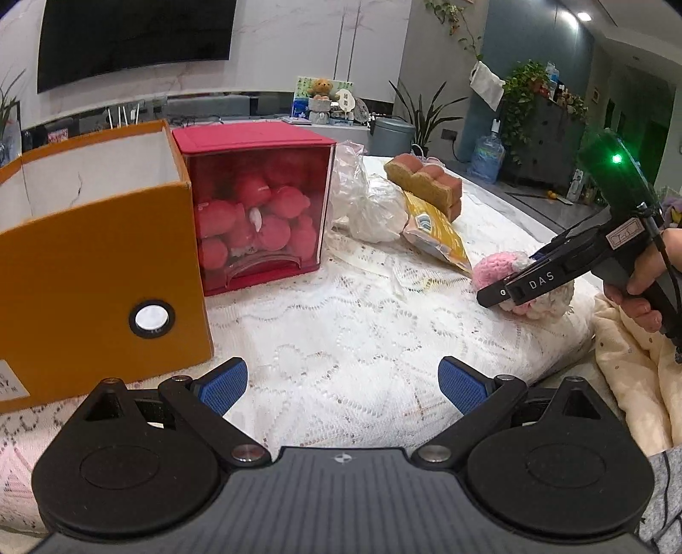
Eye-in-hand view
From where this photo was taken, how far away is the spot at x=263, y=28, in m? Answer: Seen from the camera, the spot at x=263, y=28 lies at a depth of 1.374 m.
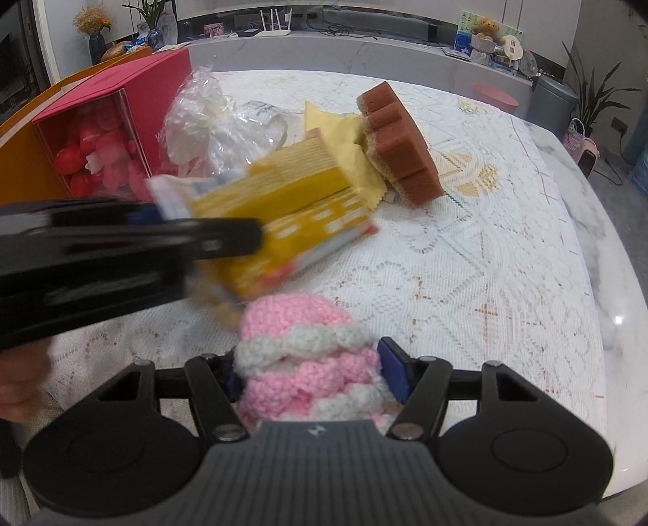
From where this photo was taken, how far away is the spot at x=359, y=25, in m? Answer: Seen from the camera, the spot at x=359, y=25 lies at a depth of 1.332 m.
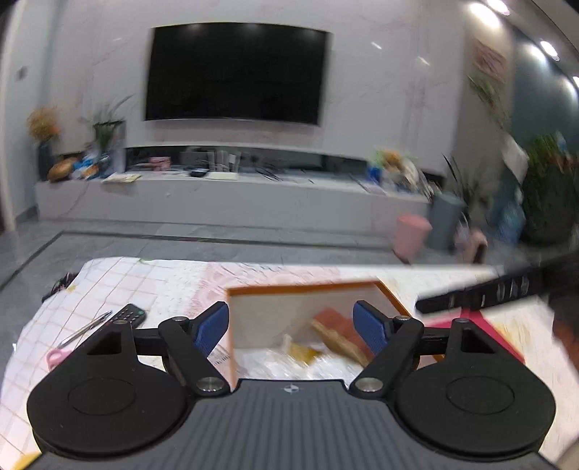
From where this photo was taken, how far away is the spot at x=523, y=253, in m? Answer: Seen from the camera, the spot at x=523, y=253 lies at a depth of 1.997 m.
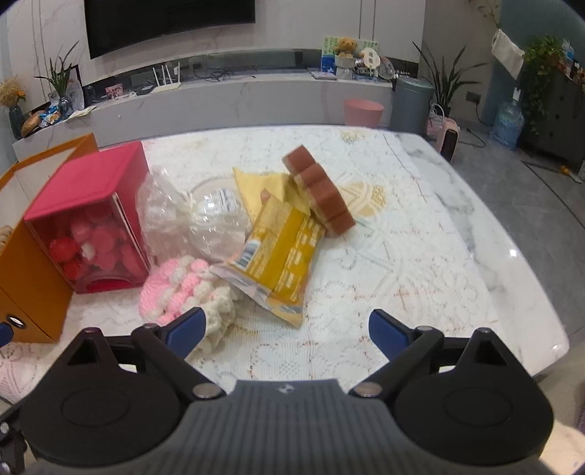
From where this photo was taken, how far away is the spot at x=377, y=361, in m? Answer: Seen from the camera, the spot at x=377, y=361 lies at a depth of 0.215 m.
